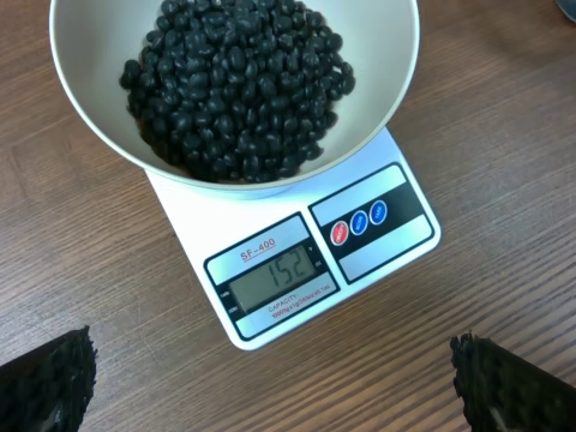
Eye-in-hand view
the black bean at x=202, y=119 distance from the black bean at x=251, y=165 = 0.036m
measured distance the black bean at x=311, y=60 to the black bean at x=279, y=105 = 0.036m
